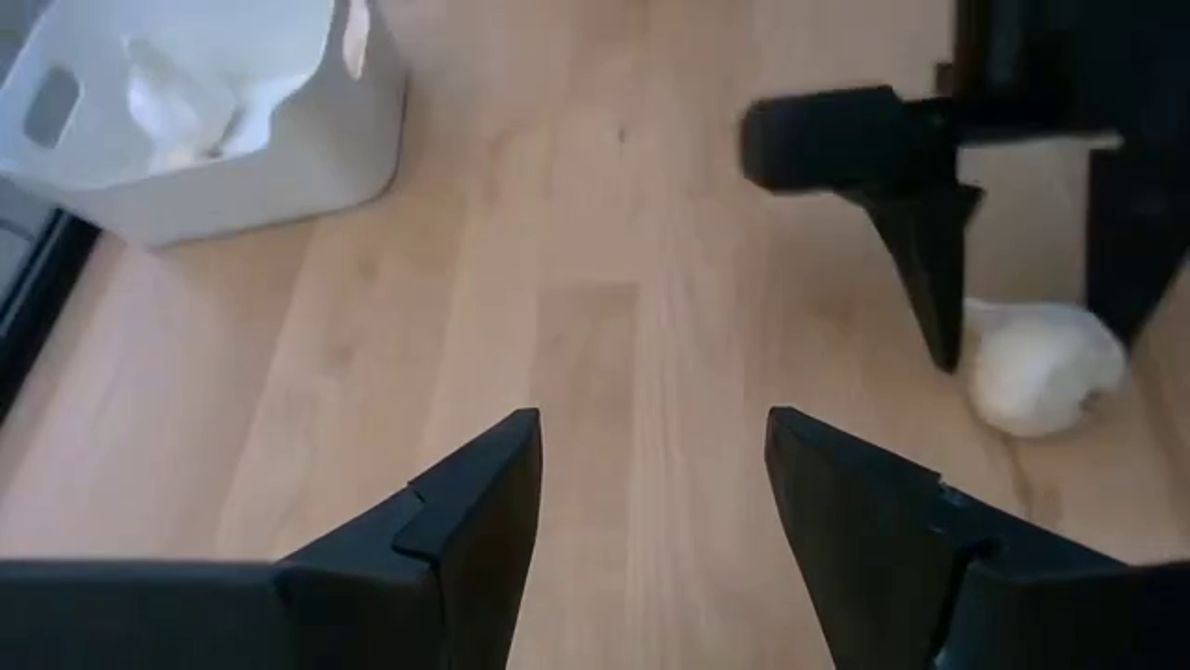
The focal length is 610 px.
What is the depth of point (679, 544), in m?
0.23
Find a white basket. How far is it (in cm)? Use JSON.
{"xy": [304, 164], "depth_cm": 30.6}
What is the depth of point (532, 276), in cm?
29.6
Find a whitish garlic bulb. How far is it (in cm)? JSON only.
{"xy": [1051, 360], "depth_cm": 20.2}
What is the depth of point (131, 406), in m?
0.31
